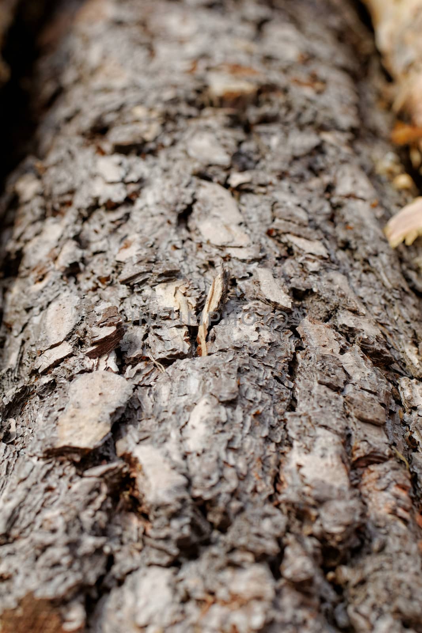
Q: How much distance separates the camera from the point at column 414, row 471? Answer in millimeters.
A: 209 mm
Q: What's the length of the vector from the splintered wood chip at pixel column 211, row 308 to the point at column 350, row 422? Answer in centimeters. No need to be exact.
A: 7 cm
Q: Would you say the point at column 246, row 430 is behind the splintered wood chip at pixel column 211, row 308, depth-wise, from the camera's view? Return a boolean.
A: false
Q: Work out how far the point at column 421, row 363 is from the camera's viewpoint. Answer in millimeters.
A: 239 mm
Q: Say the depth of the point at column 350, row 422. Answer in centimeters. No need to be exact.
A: 21 cm
